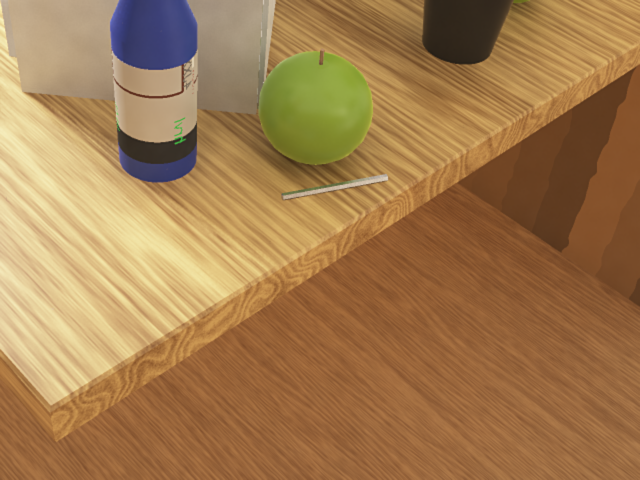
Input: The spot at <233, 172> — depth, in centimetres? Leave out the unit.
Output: 59.0
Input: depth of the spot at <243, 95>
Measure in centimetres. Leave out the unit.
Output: 62.4
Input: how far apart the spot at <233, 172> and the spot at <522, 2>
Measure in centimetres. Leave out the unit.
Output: 32.2
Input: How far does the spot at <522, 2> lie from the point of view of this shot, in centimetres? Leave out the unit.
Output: 76.6
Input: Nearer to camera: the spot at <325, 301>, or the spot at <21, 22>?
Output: spot at <21, 22>
